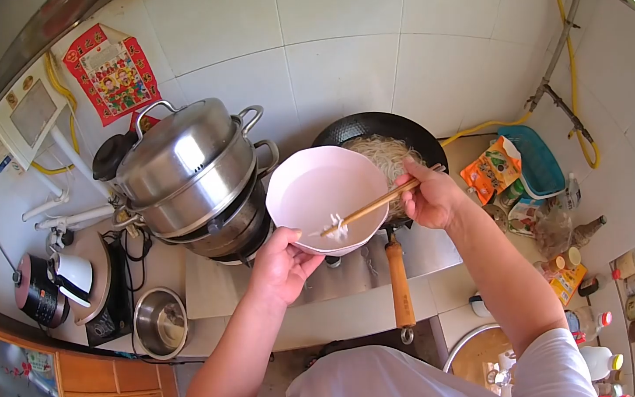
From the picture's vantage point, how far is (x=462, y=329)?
60.5 cm

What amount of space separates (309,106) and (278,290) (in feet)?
1.84

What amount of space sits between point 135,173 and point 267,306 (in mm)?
307

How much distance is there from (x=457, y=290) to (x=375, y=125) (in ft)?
1.69

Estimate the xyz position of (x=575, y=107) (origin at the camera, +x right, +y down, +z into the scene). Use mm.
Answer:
(800, -301, 512)

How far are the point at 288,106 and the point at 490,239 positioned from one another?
24.49 inches

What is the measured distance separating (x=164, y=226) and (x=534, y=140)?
1.19m

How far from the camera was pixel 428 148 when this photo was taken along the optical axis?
60.1 centimetres

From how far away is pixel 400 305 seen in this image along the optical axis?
1.325 feet

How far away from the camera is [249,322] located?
12.93 inches

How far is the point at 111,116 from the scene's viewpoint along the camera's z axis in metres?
0.63

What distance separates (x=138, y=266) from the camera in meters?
0.80

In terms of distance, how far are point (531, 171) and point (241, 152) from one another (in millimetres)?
1073

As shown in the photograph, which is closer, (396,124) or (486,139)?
(396,124)

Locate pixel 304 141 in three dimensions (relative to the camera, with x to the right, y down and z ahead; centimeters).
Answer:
(-4.2, -18.4, 85.3)

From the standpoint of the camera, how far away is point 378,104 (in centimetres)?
77.9

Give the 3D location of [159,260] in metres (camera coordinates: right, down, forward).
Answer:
(-0.571, 0.215, 0.824)

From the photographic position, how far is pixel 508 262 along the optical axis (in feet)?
0.94

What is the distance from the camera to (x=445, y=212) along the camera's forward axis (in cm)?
36.9
